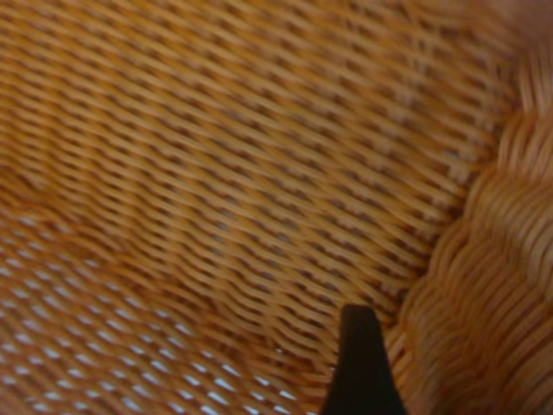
Q1. does point (380, 385) exceed 0.057 m in distance from the camera
A1. yep

Q2. I'd like the distance from the camera to point (377, 346). In m, please. No need to be exact.
A2. 0.10 m

Q3. What's the z-distance of point (376, 360) from the camera, in m? No need to be exact.
A3. 0.10 m

Q4. what is distance of point (352, 340) to the camera
In m, please. No need to be exact.
A4. 0.11 m

Q5. What distance is point (355, 379) from the camera at, in m? No need to be exact.
A5. 0.09 m

